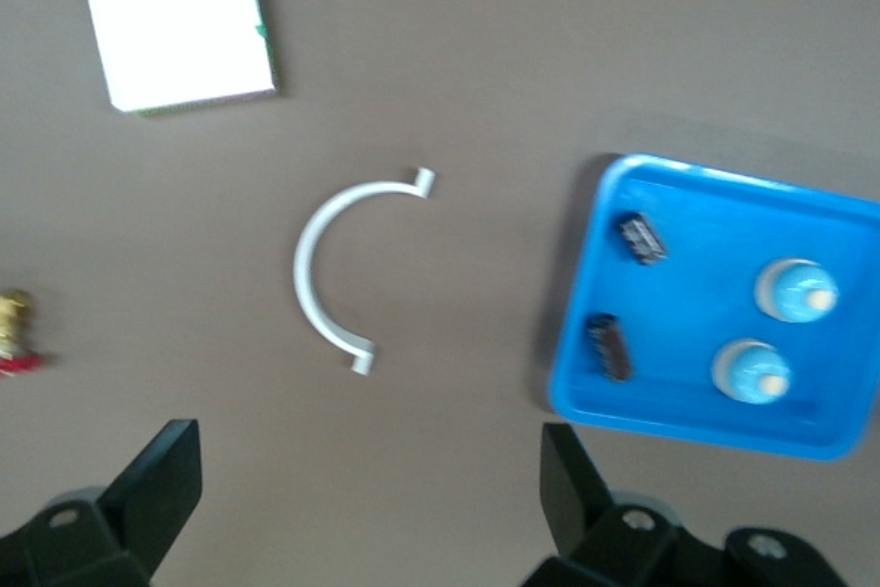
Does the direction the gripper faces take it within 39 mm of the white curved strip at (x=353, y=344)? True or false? False
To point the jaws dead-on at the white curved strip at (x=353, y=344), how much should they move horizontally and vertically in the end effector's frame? Left: 40 mm / down: 72 mm
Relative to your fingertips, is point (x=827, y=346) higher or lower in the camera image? Higher
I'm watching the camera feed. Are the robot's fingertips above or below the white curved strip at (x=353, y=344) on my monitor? Below
